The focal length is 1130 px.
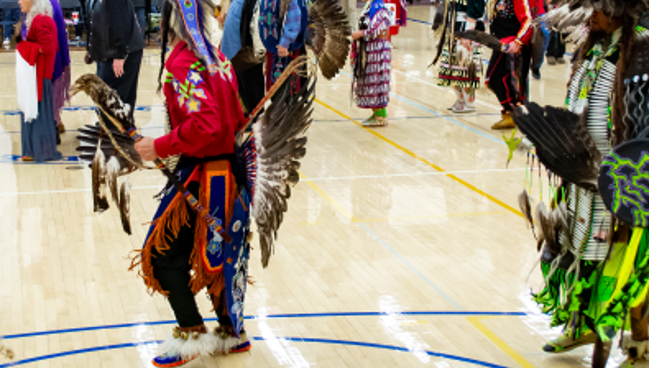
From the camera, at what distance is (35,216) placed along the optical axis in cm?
674

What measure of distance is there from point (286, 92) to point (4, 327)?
163 centimetres

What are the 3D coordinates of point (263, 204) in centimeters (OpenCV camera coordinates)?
(-23, 8, 420)

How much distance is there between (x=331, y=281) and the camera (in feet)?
17.9

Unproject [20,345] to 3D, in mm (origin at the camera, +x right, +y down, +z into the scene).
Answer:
(-1233, 657, 4551)

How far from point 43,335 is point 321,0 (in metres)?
3.89

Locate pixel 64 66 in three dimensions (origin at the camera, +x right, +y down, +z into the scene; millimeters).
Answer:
(-1885, -853, 8110)

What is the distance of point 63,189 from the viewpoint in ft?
24.5

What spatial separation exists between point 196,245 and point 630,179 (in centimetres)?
154

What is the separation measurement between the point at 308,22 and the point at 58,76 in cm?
187

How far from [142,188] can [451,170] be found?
218cm

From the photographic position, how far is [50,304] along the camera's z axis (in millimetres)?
5076

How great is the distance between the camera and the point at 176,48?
4.02 meters

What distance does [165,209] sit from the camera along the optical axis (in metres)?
4.08

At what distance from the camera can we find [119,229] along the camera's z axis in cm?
650

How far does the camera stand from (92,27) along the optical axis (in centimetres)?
817

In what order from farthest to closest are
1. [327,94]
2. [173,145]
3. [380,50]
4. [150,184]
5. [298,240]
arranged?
[327,94] → [380,50] → [150,184] → [298,240] → [173,145]

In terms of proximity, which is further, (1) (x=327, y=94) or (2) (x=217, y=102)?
(1) (x=327, y=94)

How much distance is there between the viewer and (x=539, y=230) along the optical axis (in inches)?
169

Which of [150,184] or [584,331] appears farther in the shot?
[150,184]

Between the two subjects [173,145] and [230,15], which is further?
[230,15]

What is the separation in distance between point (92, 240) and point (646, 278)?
128 inches

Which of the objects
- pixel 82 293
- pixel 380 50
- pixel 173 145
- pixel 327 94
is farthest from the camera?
pixel 327 94
